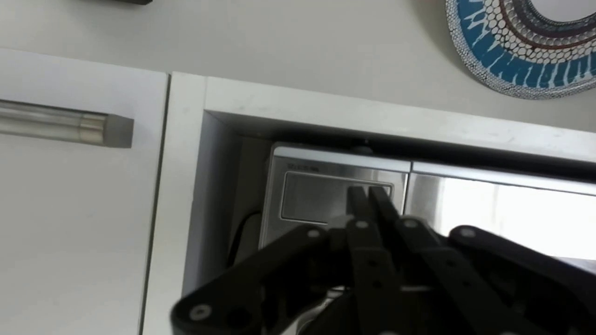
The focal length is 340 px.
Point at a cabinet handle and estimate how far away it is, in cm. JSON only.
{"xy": [60, 125], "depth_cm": 15.2}
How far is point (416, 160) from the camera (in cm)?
21.5
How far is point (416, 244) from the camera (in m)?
0.11
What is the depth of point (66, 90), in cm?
18.1
